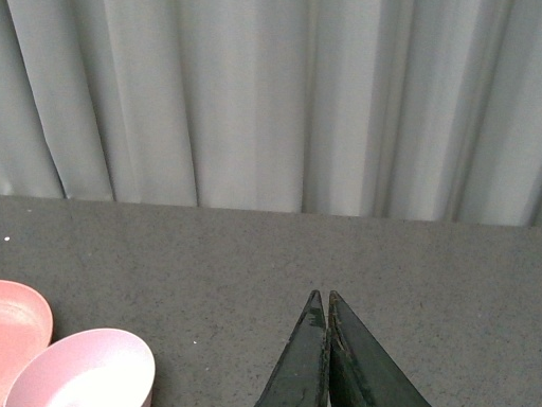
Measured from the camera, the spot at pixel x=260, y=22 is 54 centimetres away.
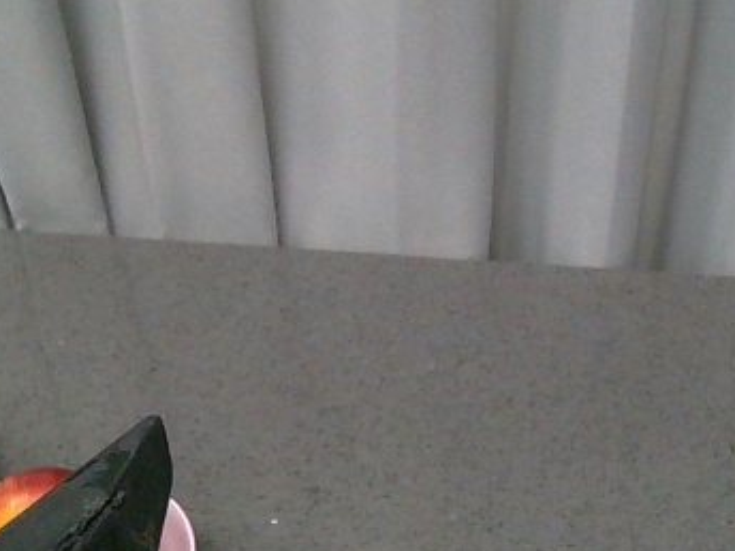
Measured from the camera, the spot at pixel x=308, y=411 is 54 centimetres away.
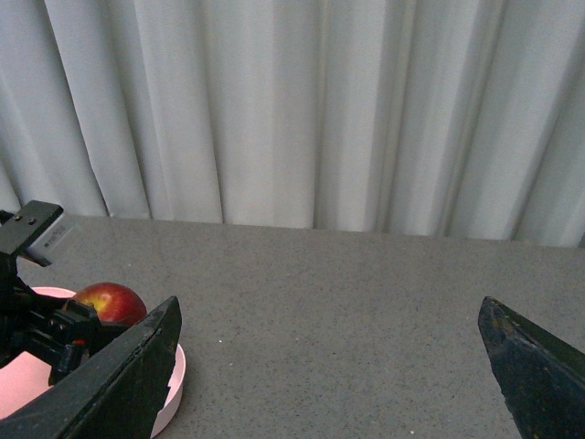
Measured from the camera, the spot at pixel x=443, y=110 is 57 centimetres away.
